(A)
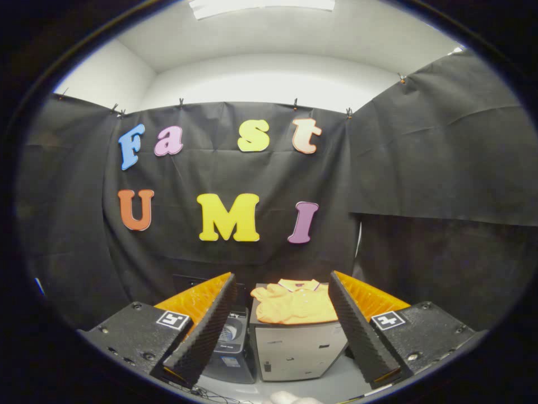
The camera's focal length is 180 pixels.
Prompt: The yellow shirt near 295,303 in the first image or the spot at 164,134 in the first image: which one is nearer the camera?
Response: yellow shirt near 295,303 in the first image

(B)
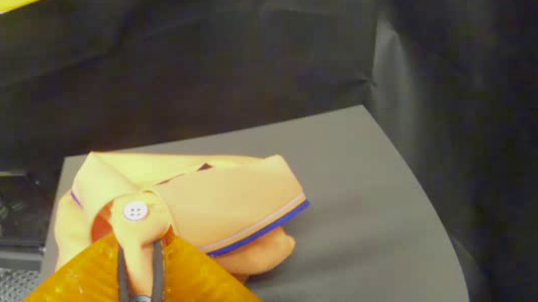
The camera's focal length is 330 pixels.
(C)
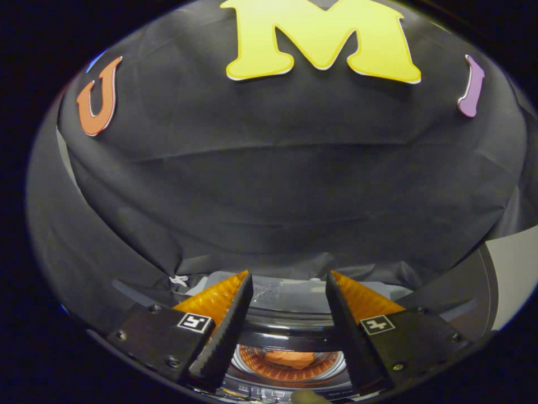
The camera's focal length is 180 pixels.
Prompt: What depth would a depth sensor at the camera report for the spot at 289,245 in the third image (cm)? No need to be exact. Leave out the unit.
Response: 62

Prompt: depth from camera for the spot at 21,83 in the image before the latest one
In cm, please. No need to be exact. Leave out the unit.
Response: 51

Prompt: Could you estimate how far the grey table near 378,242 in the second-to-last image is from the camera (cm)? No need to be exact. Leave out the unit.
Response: 27

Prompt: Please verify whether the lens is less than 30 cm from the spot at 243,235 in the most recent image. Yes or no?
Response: No

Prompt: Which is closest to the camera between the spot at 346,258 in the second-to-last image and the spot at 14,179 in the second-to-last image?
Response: spot at 346,258 in the second-to-last image

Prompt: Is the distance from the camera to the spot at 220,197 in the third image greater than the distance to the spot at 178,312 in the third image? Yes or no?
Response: Yes

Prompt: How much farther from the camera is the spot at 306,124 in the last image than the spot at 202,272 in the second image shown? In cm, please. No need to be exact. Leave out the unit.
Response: 20

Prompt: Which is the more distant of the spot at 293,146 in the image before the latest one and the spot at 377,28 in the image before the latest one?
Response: spot at 377,28 in the image before the latest one

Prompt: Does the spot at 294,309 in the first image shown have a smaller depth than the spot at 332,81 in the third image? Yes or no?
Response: No

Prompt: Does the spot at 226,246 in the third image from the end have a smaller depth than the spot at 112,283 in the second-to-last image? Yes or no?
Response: No

